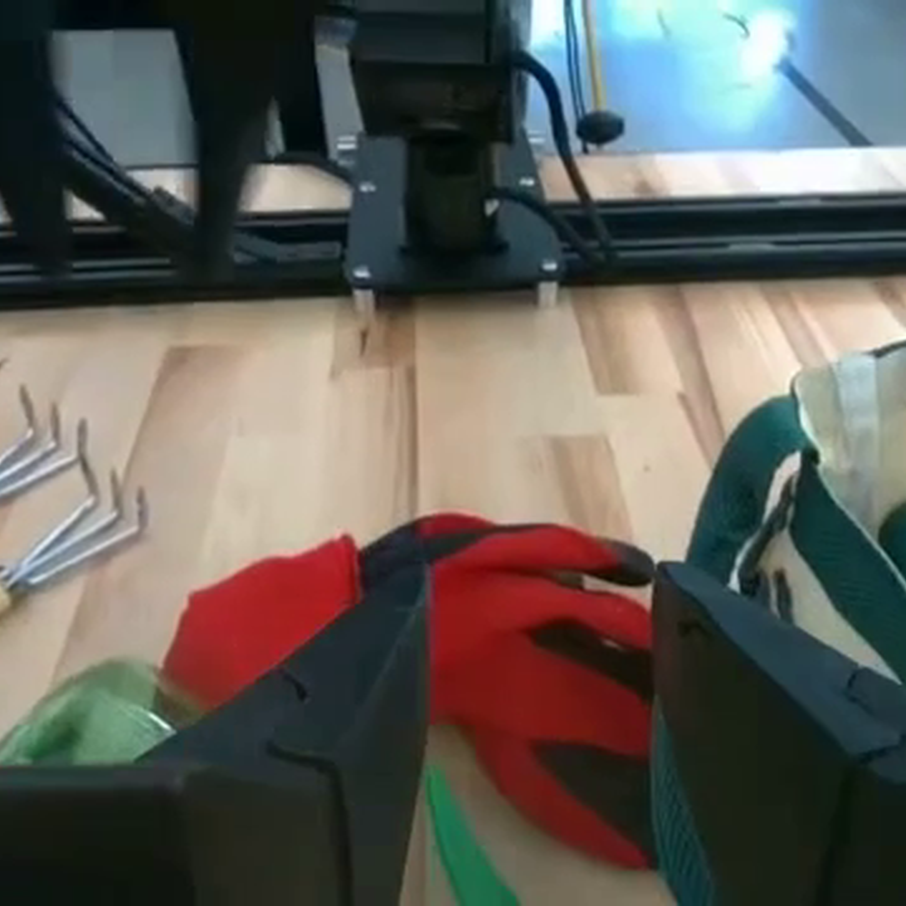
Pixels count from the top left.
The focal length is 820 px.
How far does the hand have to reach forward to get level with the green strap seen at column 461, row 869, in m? It's 0.080 m.
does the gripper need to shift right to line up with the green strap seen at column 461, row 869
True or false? false
